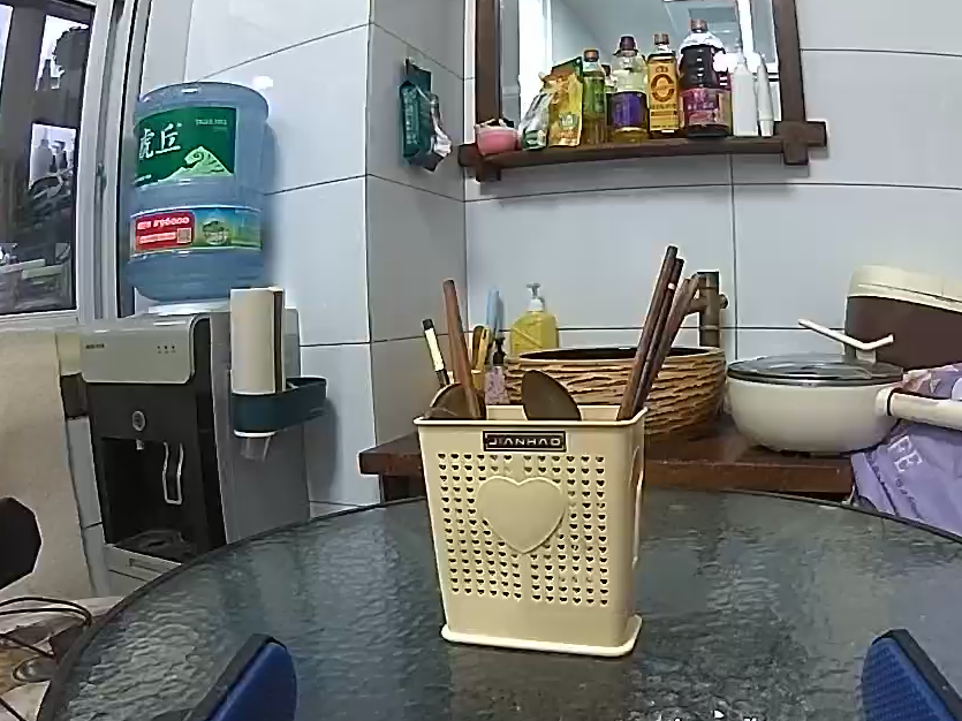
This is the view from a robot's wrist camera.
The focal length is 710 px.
Prompt: Does the cream perforated utensil holder measure less than 31 centimeters from side to side? Reply YES or NO.
Response: YES.

Prompt: How far from the camera would you say the cream perforated utensil holder is?
Response: It's 43.8 centimeters away.

